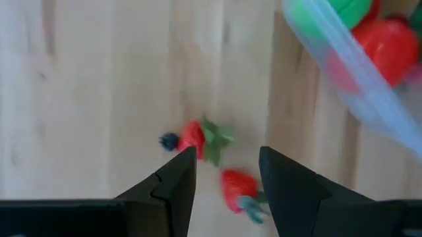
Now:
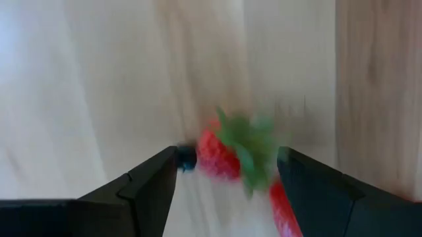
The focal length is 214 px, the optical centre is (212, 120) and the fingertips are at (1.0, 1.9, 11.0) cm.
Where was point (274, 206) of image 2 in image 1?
[226, 185]
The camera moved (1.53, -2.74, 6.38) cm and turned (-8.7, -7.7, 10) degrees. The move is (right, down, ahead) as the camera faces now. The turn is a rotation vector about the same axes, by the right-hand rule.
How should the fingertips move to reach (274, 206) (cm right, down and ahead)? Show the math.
Match in image 1: (226, 185)
Lens distortion: small
With the camera's turn undone = (226, 185) rotated by (8.7, 7.7, -10) degrees = (263, 146)
Parallax in y = 146 - 206 = -60 px
Pixels from centre = 146 - 120 = 26 px
Depth = (focal length · move down - pixels from centre · move ahead) / parallax = (214 · (-2.74) - 26 · 6.38) / (-60) = (-586.36 - 165.88) / (-60) = -752.24 / (-60) = 12.5 cm
Right of the camera = (x - centre x) · depth / focal length = (274 - 212) · 12.5 / 214 = 3.6 cm
Down from the camera = (y - centre y) · depth / focal length = (206 - 120) · 12.5 / 214 = 5.0 cm
Offset = (right, down, depth) - fingertips = (3.6, 5.0, 12.5) - (1.0, 1.9, 11.0) = (2.6, 3.1, 1.5) cm
Would the fingertips close on that exact spot? no
